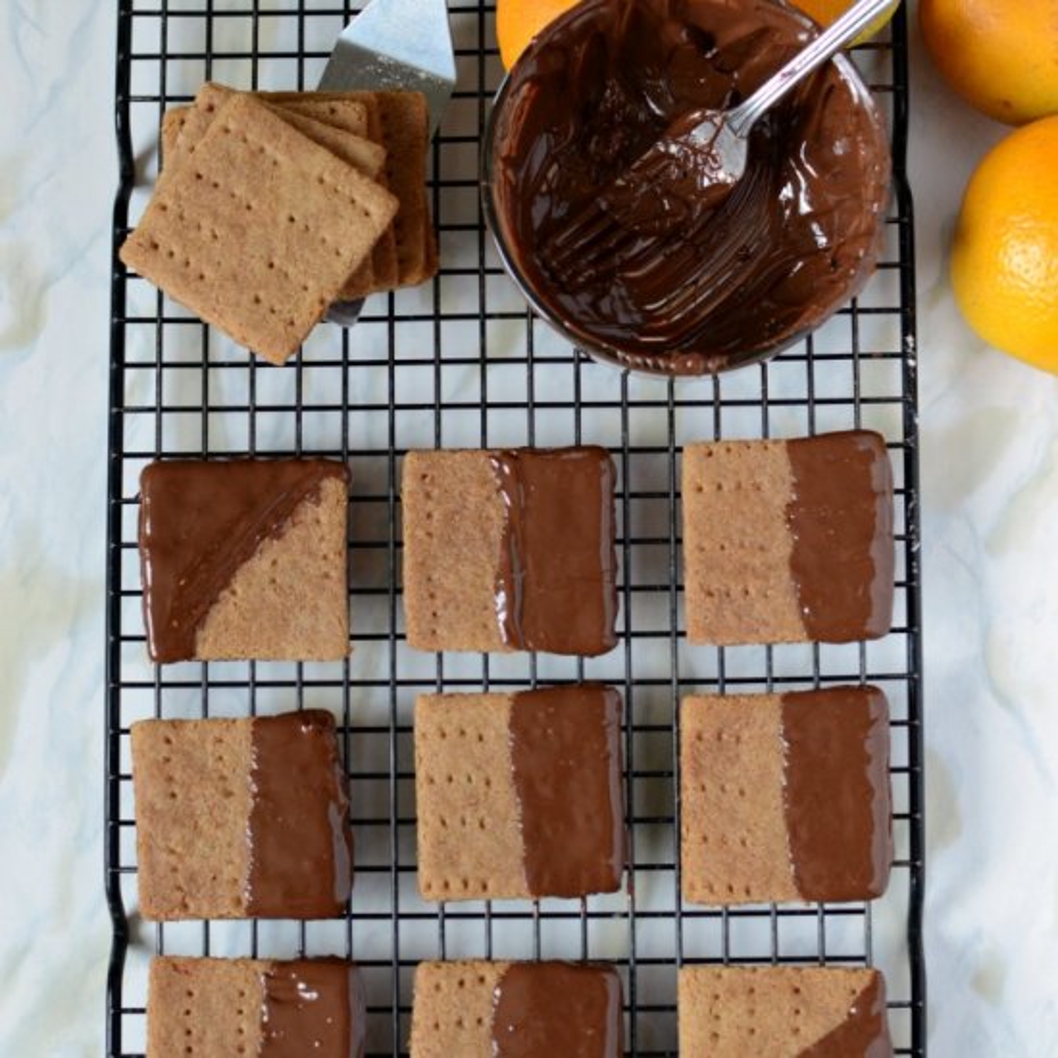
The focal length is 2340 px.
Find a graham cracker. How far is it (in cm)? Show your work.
Position in the image: (276, 237)
Opposite edges: (141, 274), (377, 185)
Apparent size = √((377 − 141)² + (274 − 185)²) = 252 px
Real size ≈ 7.2 cm
Distance from the camera = focal length × real size / apparent size = 2340 × 7.2 / 252 = 66.9 cm
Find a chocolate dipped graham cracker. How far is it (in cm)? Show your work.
Position in the image: (241, 818)
Opposite edges: (135, 793), (351, 843)
Apparent size = √((351 − 135)² + (843 − 793)²) = 222 px
Real size ≈ 6.4 cm
Distance from the camera = focal length × real size / apparent size = 2340 × 6.4 / 222 = 67.5 cm
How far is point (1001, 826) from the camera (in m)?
0.709
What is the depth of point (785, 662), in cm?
70.7
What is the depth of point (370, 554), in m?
0.707
